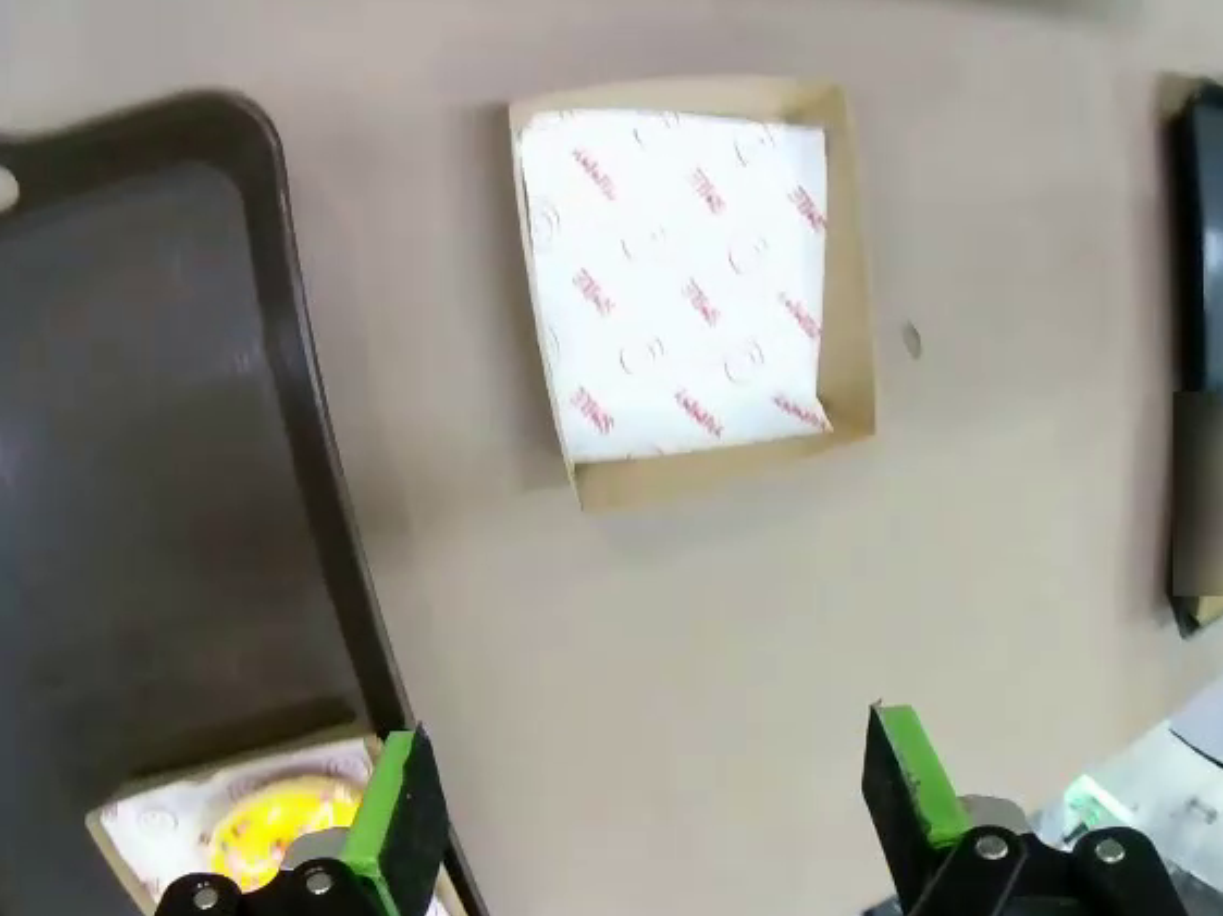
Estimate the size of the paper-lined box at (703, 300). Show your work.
Actual size ~ 15.3 cm
Edges: (672, 78), (729, 477)
Size in the image = sqrt((729 - 672)**2 + (477 - 78)**2) = 403 px
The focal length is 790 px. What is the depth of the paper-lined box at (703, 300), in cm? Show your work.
Distance from the camera = focal length * actual size / size in the image = 790 * 15.3 / 403 = 30.0 cm
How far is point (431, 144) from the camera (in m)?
0.250
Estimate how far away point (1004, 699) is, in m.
0.443
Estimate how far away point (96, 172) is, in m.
0.199
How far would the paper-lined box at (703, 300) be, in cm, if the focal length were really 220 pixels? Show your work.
Distance from the camera = focal length * actual size / size in the image = 220 * 15.3 / 403 = 8.4 cm
